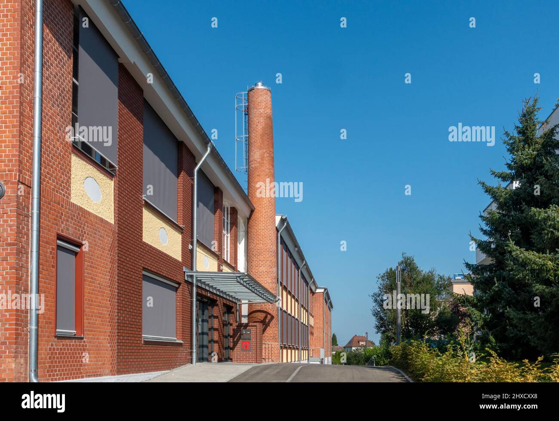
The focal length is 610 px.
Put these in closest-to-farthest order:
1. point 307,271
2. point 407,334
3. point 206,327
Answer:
point 206,327 < point 407,334 < point 307,271

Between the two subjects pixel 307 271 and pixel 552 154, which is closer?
pixel 552 154

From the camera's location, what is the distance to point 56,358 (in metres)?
10.7

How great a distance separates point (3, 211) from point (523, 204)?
64.5 feet

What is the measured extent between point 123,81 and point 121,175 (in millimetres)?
2314

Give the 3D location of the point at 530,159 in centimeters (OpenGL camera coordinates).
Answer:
(1027, 210, -2475)

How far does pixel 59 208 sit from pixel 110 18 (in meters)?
4.57

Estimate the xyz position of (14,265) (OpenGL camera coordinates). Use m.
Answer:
(-4.19, -0.87, -9.59)

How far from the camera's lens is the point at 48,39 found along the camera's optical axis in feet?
36.0

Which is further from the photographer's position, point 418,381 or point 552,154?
point 552,154

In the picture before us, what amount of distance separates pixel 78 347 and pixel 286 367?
978 centimetres

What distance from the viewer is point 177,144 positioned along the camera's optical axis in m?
19.7

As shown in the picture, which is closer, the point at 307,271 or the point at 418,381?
the point at 418,381

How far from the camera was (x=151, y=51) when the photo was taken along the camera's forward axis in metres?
15.0

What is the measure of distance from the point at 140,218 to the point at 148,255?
3.63 ft

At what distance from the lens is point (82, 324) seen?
12.0 m

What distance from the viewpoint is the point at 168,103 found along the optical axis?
56.6ft

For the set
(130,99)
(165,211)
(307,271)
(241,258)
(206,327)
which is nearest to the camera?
(130,99)

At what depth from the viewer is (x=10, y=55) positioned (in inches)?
396

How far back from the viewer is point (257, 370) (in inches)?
717

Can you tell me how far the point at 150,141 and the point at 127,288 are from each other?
14.8ft

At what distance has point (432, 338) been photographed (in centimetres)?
3844
